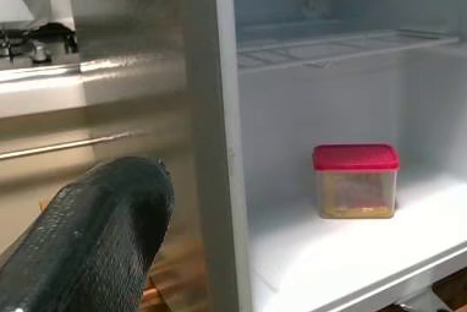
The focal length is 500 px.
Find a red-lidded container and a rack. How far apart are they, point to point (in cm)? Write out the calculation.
Red-lidded container: at (357, 173), depth ~ 52.6 cm
Rack: at (270, 47), depth ~ 54.8 cm
Gap across the image ~ 16.5 cm
Depth gap = 54.8 - 52.6 = 2.2 cm
Straight-line distance = sqrt(gap across the image**2 + depth gap**2) = sqrt(16.5**2 + 2.2**2) = 16.6 cm
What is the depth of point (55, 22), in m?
0.96
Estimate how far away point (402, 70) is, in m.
0.65
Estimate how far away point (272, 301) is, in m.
0.42
